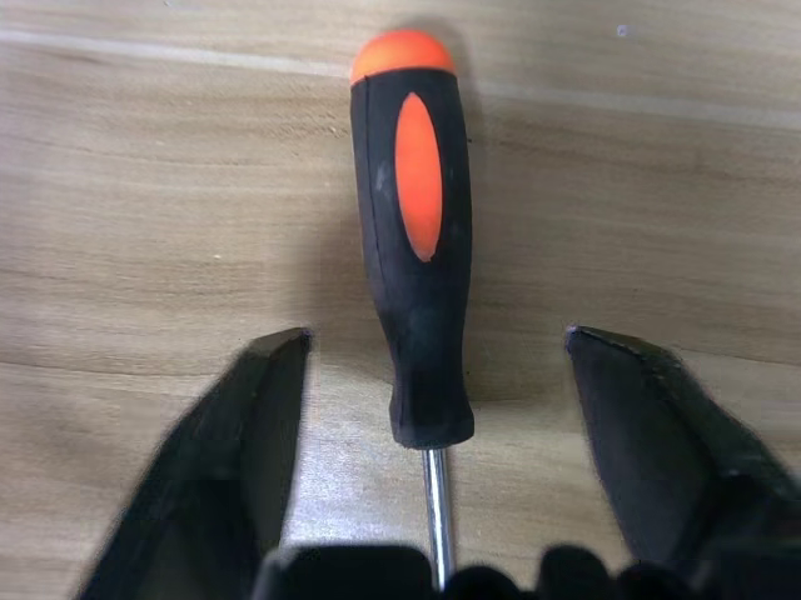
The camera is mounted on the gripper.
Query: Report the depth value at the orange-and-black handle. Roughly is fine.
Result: 10 cm
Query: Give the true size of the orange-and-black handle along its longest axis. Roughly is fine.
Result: 9 cm
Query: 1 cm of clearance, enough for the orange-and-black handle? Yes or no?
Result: no
